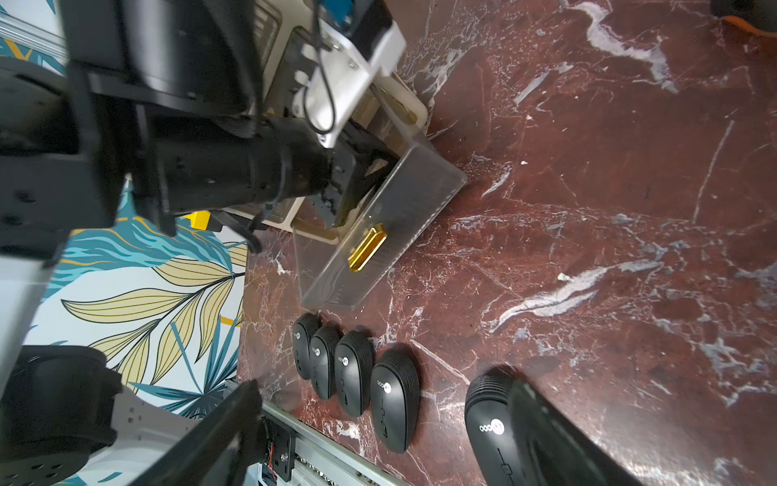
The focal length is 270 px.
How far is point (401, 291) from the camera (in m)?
0.340
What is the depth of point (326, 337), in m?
0.399
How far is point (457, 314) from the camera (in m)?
0.282
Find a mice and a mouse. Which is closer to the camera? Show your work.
Mice: at (354, 348), depth ≈ 35.0 cm
Mouse: at (395, 387), depth ≈ 29.1 cm
Comparison: 29.1 < 35.0
Closer: mouse
